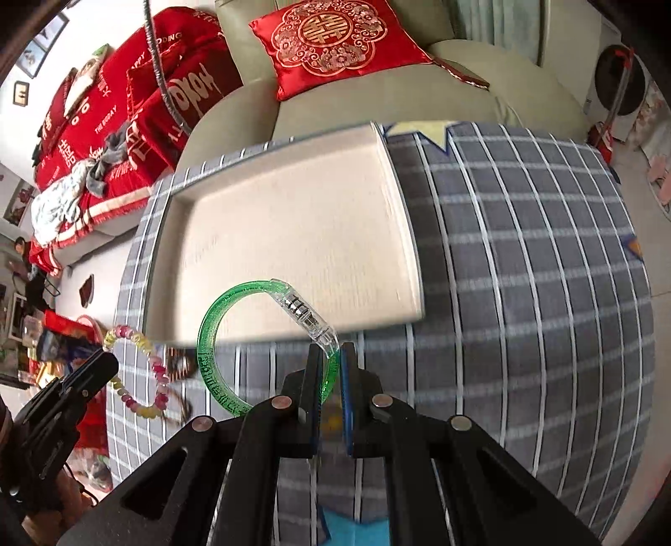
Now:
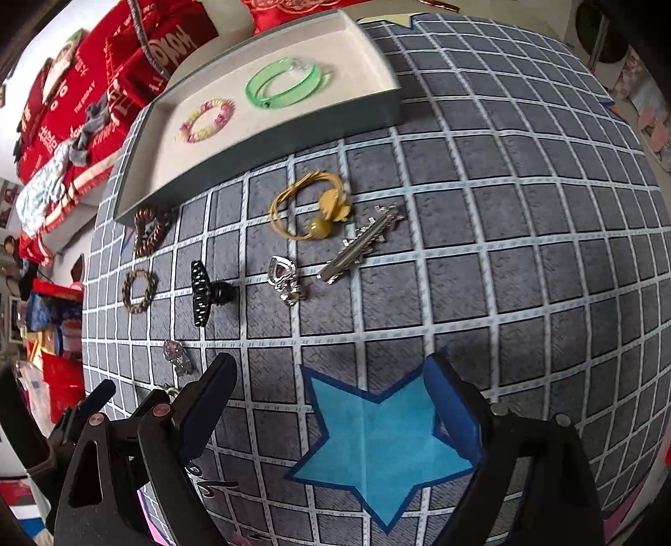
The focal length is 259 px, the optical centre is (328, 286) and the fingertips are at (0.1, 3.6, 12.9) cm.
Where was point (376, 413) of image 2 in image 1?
[364, 532]
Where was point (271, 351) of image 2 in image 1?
[296, 490]
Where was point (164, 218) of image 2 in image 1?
[194, 358]
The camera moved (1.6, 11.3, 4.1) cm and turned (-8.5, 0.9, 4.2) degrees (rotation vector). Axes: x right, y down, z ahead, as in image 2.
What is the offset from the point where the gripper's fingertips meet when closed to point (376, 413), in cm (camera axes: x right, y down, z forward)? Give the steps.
Same point in image 1: (364, 532)
Lens distortion: too large to triangulate
Depth by eye ≈ 13.6 cm
Right of the camera ≈ 2.8 cm
Down from the camera ≈ 7.4 cm
From the fingertips = (right, down, depth) - fingertips = (2.8, 7.4, 13.6) - (0.1, 3.6, 12.9) = (2.7, 3.8, 0.7) cm
Is that point where the fingertips would close? no
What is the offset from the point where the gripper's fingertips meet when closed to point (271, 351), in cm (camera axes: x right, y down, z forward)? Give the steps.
Same point in image 1: (296, 490)
Lens distortion: too large to triangulate
Depth by eye ≈ 16.0 cm
Right of the camera = (x - centre x) * depth / focal length = (271 - 328) * 16.0 / 259 = -3.5 cm
Down from the camera = (y - centre y) * depth / focal length = (351 - 286) * 16.0 / 259 = 4.0 cm
From the fingertips = (right, down, depth) - fingertips = (-3.5, 4.0, 16.0) - (0.1, 3.6, 12.9) = (-3.6, 0.4, 3.1) cm
Is that point where the fingertips would close? no
